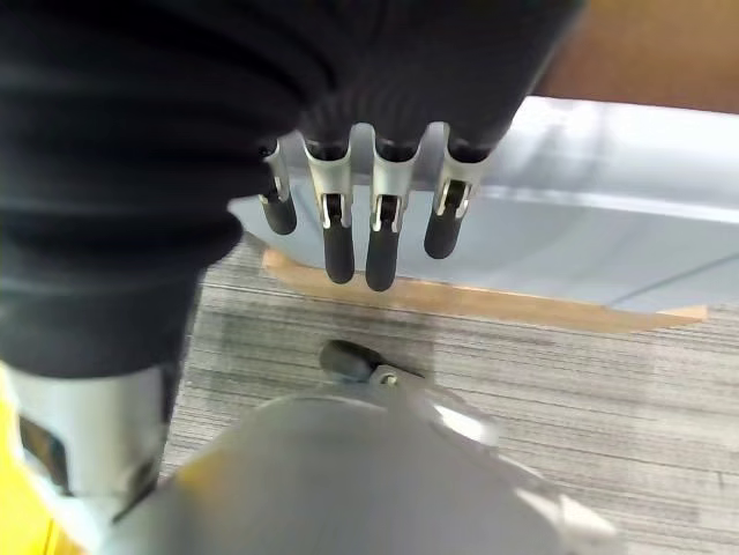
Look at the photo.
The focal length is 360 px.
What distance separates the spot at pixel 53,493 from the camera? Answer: approximately 6.9 cm
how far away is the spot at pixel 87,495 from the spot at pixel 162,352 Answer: approximately 3.3 cm
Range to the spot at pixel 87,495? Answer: approximately 7.1 cm
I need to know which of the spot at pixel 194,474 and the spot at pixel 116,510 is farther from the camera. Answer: the spot at pixel 194,474
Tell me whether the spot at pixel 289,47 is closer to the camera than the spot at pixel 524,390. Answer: yes
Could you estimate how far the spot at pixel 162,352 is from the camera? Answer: approximately 6.8 cm
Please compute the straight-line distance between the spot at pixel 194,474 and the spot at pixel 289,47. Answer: approximately 12.8 cm
